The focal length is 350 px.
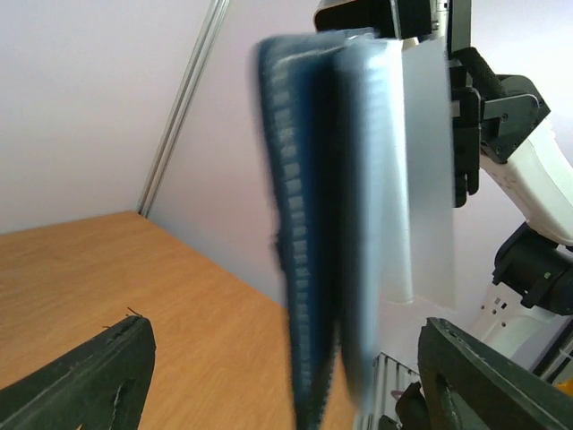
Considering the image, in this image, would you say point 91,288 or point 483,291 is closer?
point 91,288

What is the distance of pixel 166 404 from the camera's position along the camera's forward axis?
18.66 inches

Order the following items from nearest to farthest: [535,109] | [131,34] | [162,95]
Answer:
[535,109] < [131,34] < [162,95]

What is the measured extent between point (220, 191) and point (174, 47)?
1.144 ft

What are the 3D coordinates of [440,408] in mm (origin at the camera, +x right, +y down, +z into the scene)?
(37, 46, 81)

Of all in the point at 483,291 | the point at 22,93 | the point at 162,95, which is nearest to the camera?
the point at 22,93

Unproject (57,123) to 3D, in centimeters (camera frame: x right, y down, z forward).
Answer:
(-40.9, -16.1, 62.8)

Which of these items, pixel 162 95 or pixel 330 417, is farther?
pixel 162 95

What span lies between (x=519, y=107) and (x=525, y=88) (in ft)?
0.072

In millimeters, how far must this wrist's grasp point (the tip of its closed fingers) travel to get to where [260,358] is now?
595

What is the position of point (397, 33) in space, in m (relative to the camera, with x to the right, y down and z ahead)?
(0.061, -0.095, 0.184)

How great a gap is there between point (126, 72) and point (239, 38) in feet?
0.903

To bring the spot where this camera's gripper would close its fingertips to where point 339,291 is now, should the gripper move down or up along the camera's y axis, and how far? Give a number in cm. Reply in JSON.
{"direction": "up", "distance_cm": 1.7}

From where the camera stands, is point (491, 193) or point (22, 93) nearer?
point (22, 93)

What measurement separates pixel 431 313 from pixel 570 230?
466mm

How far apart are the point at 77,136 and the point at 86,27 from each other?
20.1 centimetres

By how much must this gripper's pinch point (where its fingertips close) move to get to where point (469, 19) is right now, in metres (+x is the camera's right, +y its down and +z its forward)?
(0.138, -0.178, 0.164)

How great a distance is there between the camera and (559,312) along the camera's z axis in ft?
1.303

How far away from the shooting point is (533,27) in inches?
25.40

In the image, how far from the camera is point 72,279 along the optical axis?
0.607 m

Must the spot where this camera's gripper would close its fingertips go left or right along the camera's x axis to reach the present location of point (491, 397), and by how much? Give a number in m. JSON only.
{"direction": "right", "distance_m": 0.036}

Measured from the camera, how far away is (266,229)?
0.873 m

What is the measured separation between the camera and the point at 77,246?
694 millimetres

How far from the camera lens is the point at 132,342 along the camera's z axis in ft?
0.269

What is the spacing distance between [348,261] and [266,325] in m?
0.710

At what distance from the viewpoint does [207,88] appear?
2.846 feet

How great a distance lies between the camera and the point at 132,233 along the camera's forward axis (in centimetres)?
83.2
